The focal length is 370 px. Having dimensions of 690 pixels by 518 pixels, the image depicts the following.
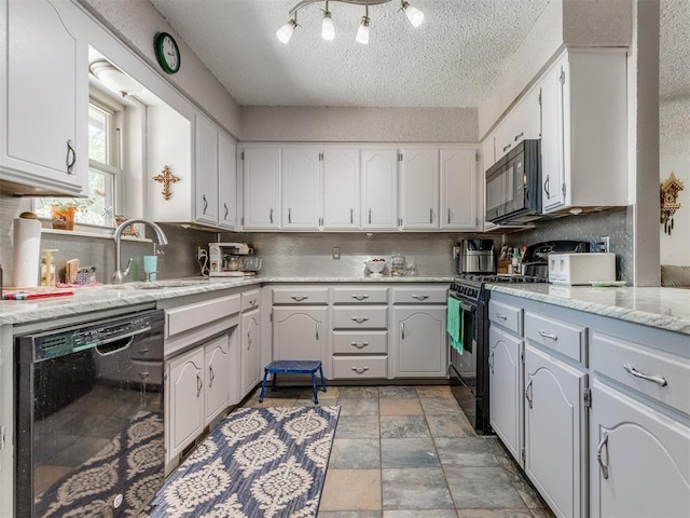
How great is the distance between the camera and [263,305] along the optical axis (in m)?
3.20

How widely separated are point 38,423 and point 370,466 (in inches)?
58.2

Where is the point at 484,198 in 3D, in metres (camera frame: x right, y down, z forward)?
(1.31, -0.57, 3.49)

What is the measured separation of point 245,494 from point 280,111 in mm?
3113

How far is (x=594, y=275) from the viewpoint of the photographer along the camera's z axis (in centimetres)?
196

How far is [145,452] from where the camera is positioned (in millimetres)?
1463

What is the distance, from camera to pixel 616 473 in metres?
1.10

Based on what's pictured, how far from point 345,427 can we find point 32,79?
7.65ft

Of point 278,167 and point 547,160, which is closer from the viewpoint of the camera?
point 547,160

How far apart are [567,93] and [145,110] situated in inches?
104

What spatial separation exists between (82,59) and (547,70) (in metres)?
2.44

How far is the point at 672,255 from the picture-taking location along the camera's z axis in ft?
16.3

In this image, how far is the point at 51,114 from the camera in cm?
146

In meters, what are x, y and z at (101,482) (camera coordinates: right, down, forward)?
(-0.79, 0.73, 1.21)

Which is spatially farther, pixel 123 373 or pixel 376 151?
pixel 376 151

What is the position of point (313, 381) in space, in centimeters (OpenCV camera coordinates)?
(-24, 94, 285)

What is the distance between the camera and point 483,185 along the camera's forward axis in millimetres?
3514

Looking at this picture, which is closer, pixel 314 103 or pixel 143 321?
pixel 143 321

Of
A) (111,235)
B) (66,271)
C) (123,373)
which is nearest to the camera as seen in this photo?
(123,373)

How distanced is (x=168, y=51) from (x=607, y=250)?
2.85 metres

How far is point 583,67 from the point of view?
1.99 metres

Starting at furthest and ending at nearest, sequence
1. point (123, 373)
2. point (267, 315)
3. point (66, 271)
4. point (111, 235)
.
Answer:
point (267, 315) > point (111, 235) > point (66, 271) > point (123, 373)

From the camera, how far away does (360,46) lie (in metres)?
2.55
